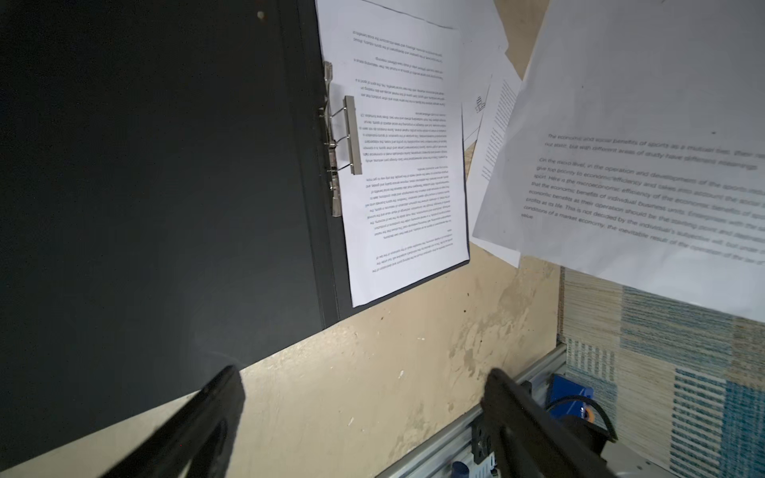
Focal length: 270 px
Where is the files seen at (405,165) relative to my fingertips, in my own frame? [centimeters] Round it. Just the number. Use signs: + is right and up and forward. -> [5, 1, 26]
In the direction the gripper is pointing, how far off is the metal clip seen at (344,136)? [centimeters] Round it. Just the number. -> 22
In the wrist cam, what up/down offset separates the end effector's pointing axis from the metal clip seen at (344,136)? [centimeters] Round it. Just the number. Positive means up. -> 5
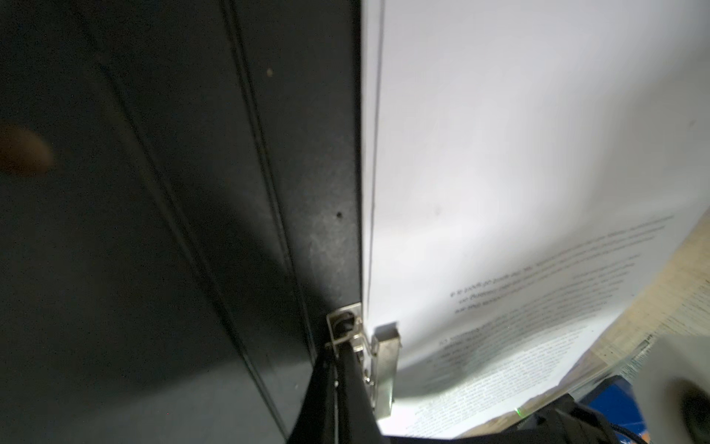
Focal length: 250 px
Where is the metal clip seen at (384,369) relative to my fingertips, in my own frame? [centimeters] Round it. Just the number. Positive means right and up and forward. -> [2, -2, 1]
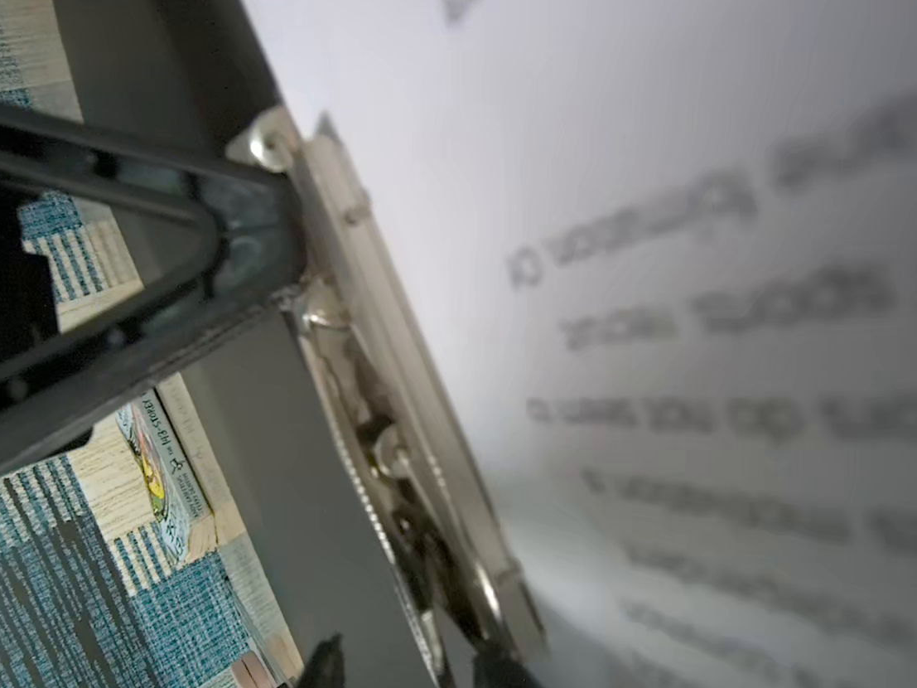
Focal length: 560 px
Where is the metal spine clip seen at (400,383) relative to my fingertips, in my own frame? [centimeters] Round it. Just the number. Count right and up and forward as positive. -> [0, 5, 1]
